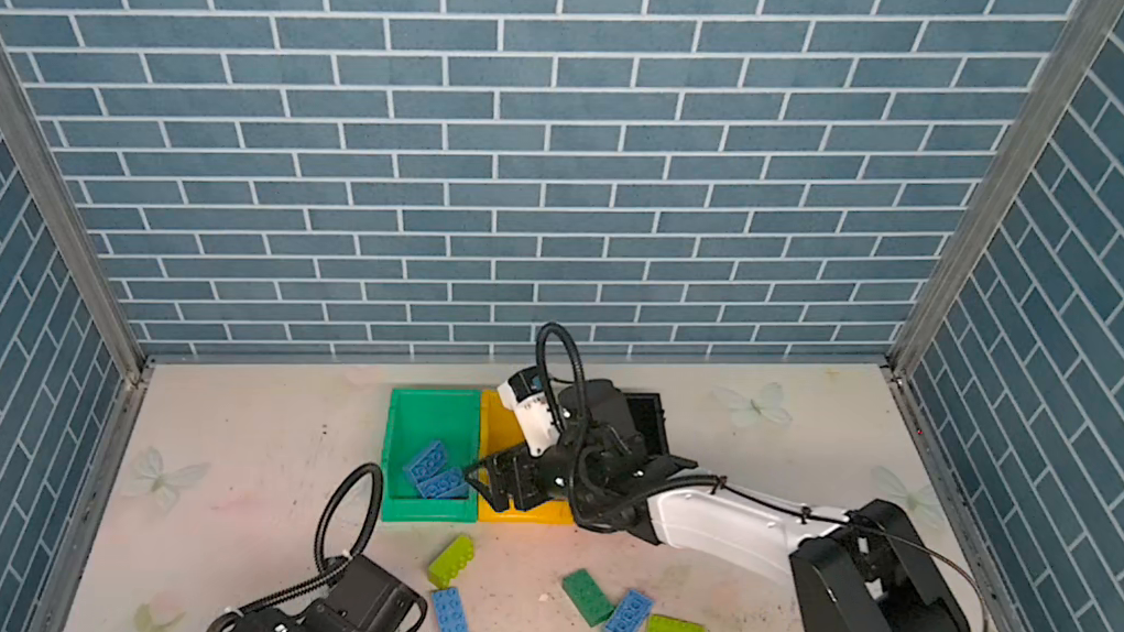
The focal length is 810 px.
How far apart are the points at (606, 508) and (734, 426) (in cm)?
48.9
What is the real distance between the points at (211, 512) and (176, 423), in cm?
17.2
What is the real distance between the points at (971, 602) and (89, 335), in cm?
122.9
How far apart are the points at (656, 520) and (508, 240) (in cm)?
52.8
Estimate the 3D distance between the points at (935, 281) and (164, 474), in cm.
111.7
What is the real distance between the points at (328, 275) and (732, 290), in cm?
58.2
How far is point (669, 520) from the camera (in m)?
0.711
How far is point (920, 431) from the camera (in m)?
1.220
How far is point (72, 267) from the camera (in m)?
1.105
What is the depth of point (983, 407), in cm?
108.8
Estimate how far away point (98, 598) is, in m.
0.990
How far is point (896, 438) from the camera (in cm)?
116.5
